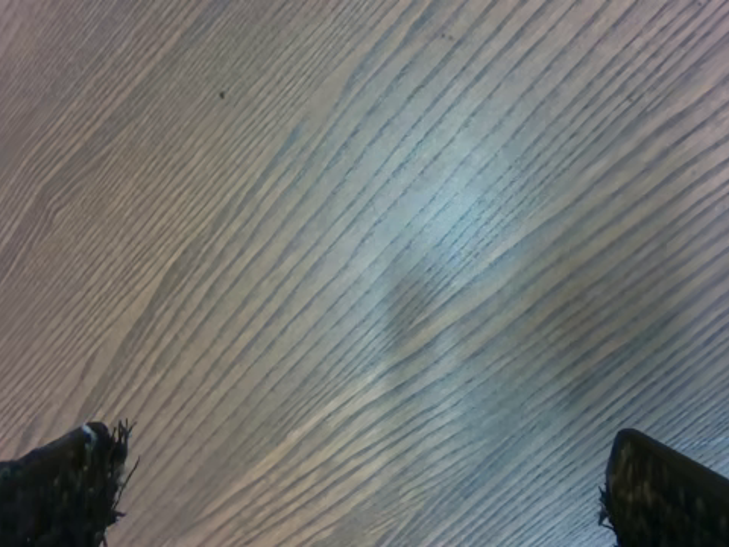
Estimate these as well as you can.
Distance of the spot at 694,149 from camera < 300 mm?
yes
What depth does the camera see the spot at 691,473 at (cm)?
Looks like 7.4 cm.
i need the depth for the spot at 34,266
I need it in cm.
32.4 cm or so.
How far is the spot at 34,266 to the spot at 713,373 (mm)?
391 mm or so.
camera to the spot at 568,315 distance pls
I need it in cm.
Roughly 23.1 cm.
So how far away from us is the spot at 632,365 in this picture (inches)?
I'd say 8.8 in.
